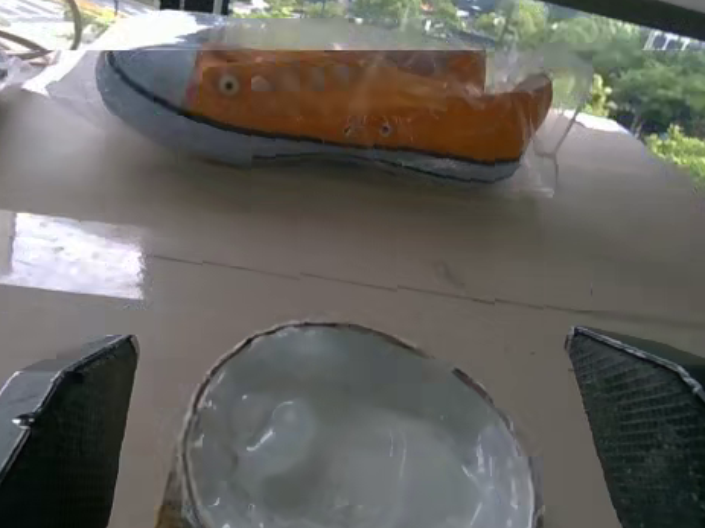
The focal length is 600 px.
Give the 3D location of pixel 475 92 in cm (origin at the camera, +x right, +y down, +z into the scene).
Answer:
(7.1, -10.0, 36.2)

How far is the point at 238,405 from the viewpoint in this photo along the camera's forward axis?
78mm

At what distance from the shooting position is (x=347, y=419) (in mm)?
81

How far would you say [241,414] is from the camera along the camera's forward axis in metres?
0.077

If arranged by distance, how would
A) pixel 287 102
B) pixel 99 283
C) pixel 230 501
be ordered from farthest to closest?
pixel 287 102
pixel 99 283
pixel 230 501

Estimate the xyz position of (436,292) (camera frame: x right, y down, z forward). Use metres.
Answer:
(0.038, 0.013, 0.280)

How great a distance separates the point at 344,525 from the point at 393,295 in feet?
0.665

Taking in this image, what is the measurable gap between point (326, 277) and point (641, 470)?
0.196m

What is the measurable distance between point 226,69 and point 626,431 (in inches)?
12.08

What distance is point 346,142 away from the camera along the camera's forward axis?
346 millimetres

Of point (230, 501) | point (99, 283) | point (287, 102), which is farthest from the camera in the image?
point (287, 102)

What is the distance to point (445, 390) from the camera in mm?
85

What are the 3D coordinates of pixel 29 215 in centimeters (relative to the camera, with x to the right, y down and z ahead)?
(-14.7, -2.3, 26.4)

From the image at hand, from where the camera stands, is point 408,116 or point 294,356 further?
point 408,116

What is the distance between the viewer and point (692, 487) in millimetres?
73

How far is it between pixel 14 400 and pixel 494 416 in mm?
60

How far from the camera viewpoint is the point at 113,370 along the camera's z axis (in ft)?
0.283

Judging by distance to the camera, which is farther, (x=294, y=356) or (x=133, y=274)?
(x=133, y=274)

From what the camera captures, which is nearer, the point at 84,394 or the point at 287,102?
the point at 84,394

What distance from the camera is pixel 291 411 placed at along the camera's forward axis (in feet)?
0.261

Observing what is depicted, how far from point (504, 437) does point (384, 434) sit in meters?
0.015

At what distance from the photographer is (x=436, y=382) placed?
0.282ft
